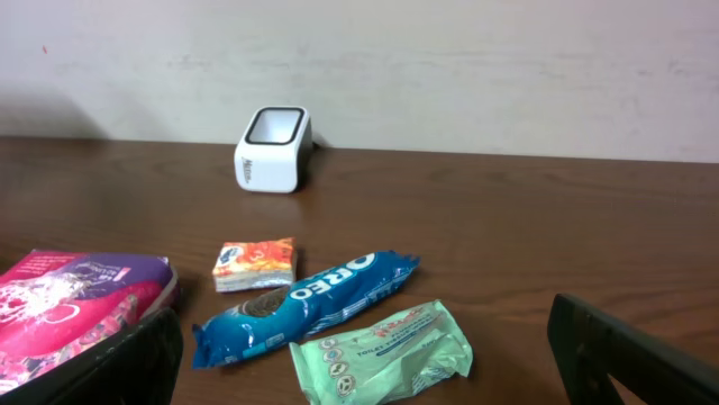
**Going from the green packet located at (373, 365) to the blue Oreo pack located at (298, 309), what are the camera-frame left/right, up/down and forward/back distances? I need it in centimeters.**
Left 5.6 cm, up 2.2 cm, forward 4.7 cm.

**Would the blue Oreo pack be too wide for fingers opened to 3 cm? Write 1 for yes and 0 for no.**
1

